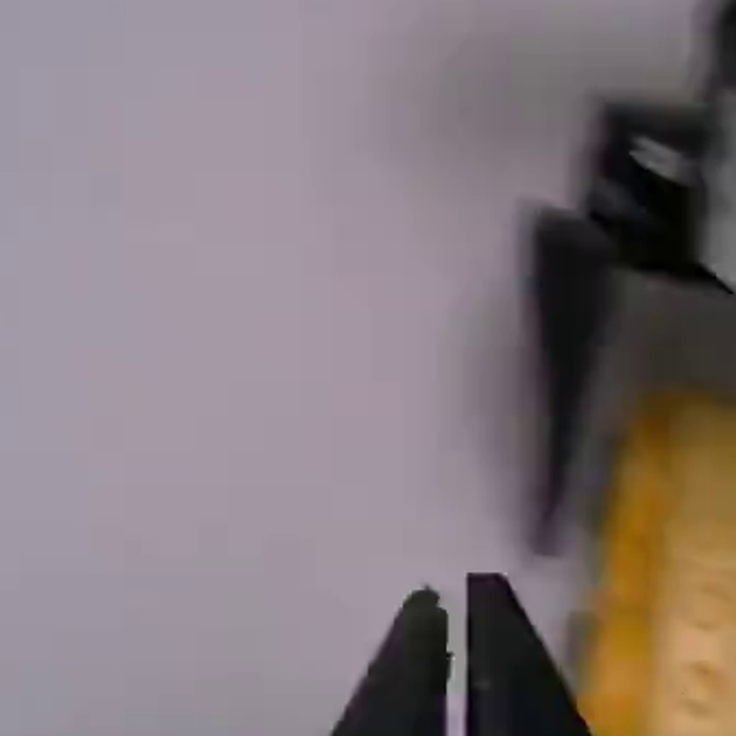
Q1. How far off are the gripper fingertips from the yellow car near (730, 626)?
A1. 4.0 in

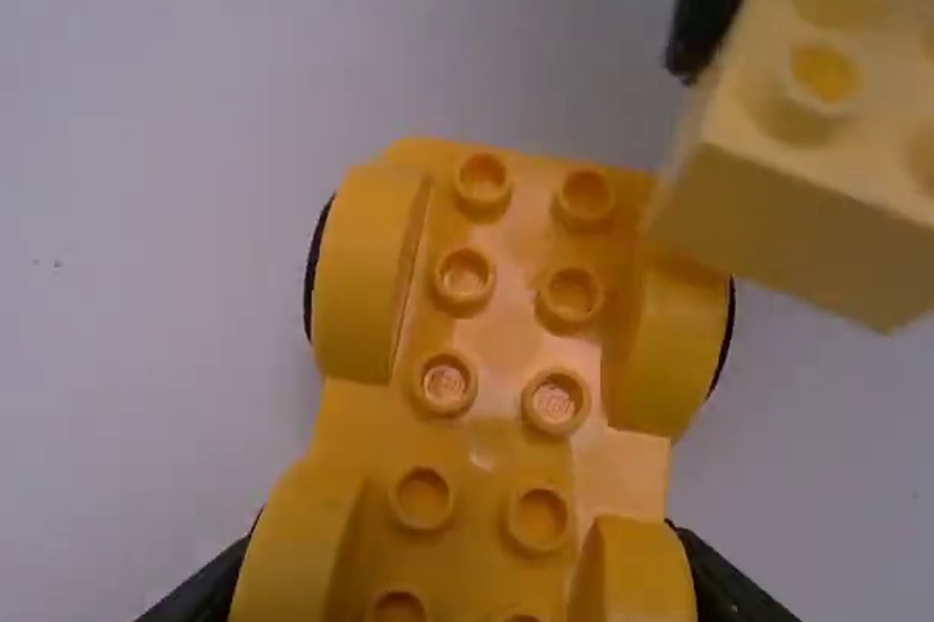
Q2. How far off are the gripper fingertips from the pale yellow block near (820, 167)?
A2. 2.8 in

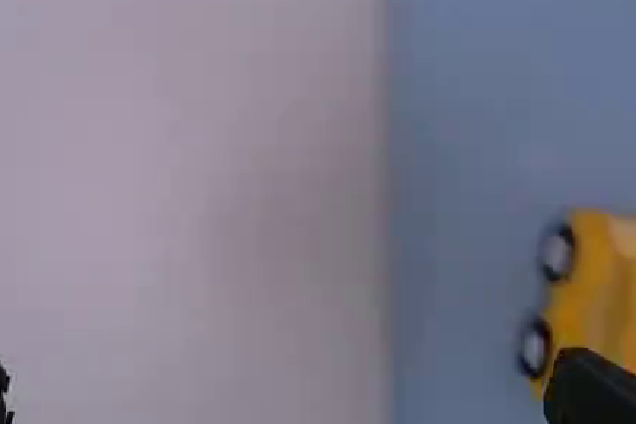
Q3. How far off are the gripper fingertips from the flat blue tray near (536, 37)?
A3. 10.6 in

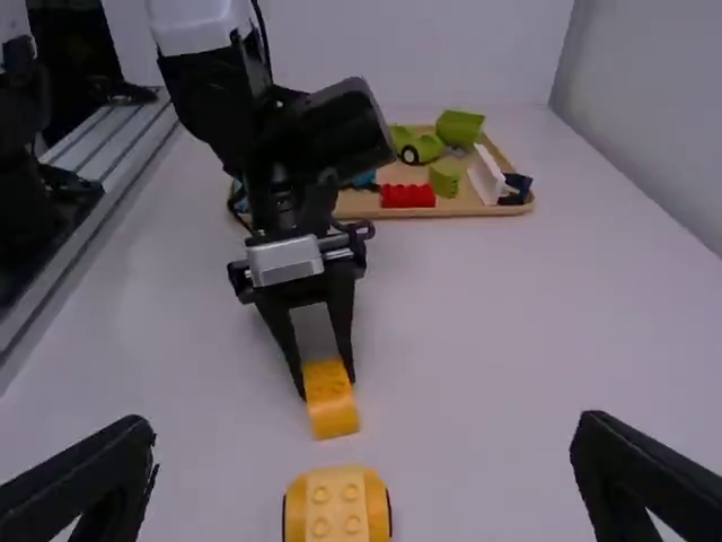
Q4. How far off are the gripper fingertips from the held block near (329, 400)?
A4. 8.4 in

